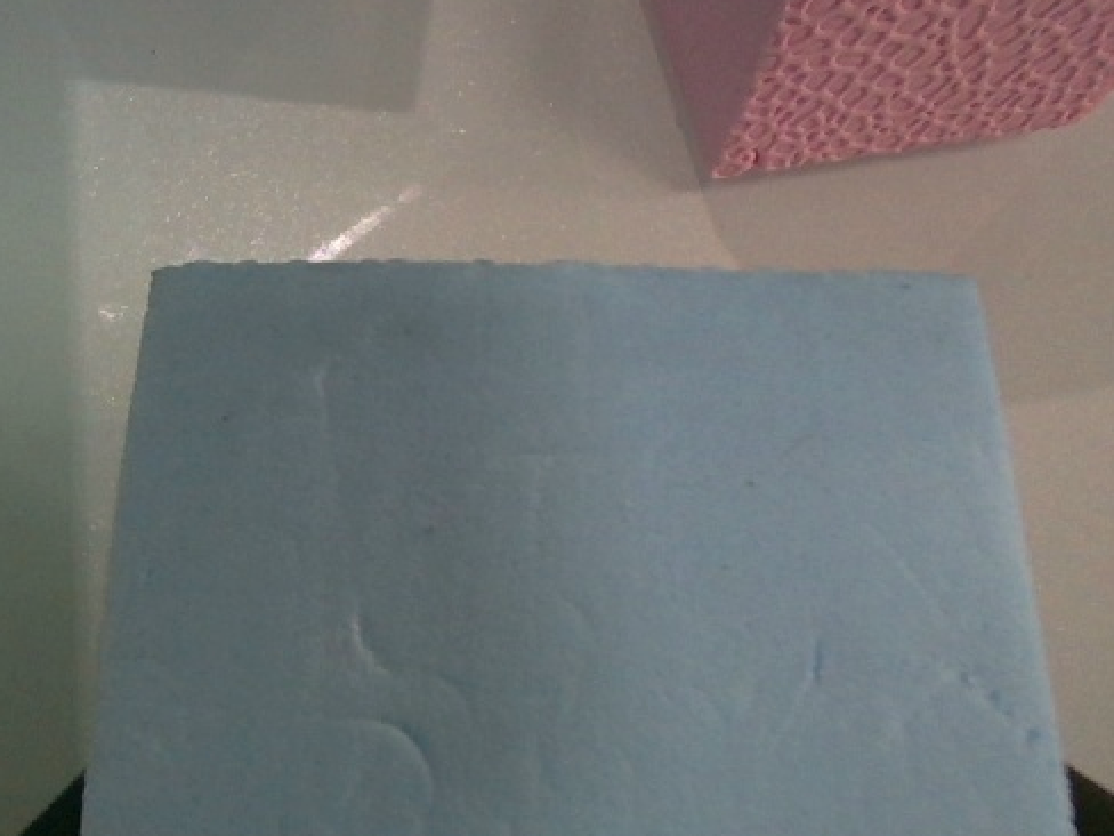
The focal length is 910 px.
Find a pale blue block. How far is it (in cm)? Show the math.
Pixel: (574, 627)
Opposite edges: (110, 622), (1035, 622)
Apparent span = 1035 - 110 = 925 px
Real span ≈ 6.0 cm
Distance from the camera = focal length · real span / apparent span = 910 · 6.0 / 925 = 5.9 cm
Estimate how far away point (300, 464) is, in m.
0.061
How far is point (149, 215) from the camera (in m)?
0.142
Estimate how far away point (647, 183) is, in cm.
14.3
